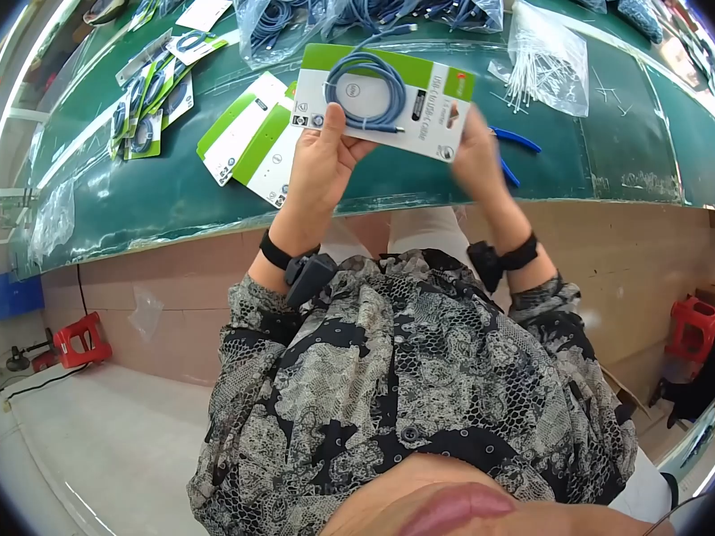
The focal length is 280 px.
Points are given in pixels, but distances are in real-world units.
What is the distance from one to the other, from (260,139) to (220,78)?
210 mm

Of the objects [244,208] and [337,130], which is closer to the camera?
[337,130]

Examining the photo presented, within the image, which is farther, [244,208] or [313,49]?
[244,208]

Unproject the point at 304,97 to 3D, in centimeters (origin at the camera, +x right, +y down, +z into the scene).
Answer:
(-5.7, -18.3, 25.0)

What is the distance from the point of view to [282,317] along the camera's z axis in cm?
34.2

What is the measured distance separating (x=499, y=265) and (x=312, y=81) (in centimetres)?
31.9

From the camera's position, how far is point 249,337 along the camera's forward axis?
30.7cm

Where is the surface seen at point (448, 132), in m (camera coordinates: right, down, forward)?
(0.092, -0.135, 0.241)

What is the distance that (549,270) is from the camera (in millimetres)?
299

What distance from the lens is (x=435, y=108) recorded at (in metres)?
0.23

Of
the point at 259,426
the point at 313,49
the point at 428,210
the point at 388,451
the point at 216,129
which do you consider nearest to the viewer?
the point at 388,451

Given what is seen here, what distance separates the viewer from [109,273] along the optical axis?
124.4 cm

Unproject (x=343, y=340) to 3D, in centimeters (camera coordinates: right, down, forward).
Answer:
(-1.3, 6.7, 24.8)

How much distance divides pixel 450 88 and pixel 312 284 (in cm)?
25.6

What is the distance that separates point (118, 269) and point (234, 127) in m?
1.57

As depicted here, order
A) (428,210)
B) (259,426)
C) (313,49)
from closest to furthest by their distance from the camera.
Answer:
(259,426) → (313,49) → (428,210)

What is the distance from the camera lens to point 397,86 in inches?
8.57

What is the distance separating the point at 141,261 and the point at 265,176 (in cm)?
140.1

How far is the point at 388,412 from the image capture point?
0.19 metres

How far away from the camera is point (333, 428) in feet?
0.57

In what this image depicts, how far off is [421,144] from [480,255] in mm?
174

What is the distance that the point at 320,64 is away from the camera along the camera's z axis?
0.750 feet

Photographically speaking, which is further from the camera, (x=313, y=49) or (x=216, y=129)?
(x=216, y=129)
